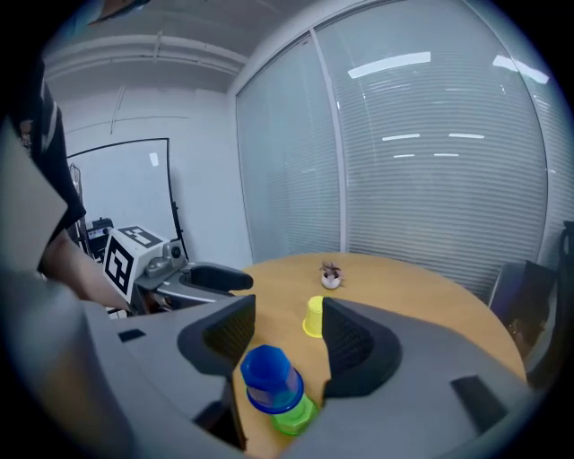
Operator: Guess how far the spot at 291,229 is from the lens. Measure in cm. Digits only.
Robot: 101.4
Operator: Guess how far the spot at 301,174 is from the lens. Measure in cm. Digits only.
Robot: 84.2
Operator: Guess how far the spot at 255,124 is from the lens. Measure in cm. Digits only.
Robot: 103.7
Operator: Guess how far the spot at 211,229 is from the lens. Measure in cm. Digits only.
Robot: 129.8
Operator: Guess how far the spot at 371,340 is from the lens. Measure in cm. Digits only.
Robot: 4.9
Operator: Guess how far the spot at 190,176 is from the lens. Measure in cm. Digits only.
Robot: 112.1
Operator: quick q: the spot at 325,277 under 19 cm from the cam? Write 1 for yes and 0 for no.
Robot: 0
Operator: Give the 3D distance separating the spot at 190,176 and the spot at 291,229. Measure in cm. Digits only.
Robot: 112.5
